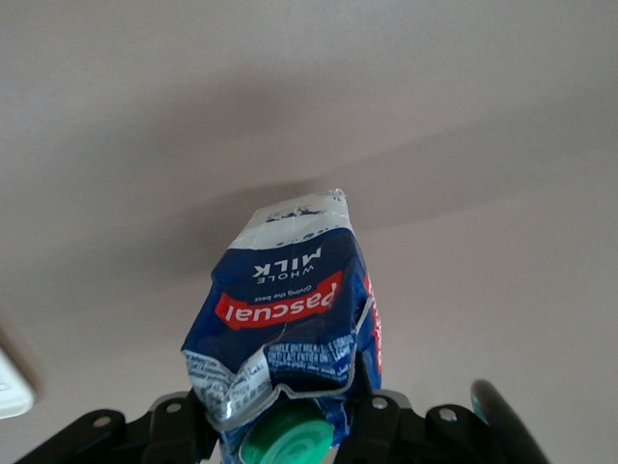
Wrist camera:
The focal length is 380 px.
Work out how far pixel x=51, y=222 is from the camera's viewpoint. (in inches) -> 15.1 in
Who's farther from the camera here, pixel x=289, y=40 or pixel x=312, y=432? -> pixel x=289, y=40
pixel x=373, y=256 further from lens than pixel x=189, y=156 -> yes
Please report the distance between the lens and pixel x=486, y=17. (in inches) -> 12.3 in
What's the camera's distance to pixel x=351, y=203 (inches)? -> 15.2 in
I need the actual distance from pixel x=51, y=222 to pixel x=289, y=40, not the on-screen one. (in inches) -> 11.9 in
